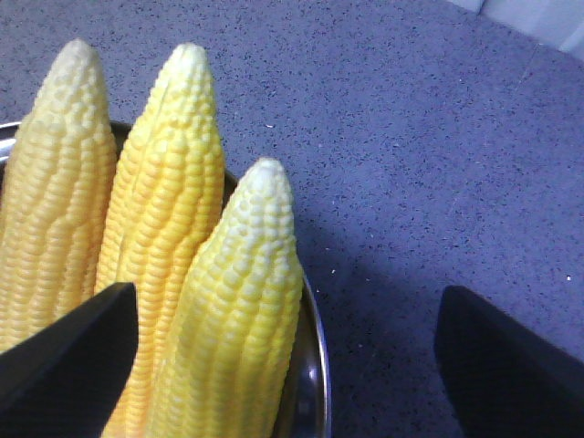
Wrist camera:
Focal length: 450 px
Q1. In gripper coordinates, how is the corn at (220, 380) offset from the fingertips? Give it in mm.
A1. 25 mm to the left, 41 mm down, 23 mm forward

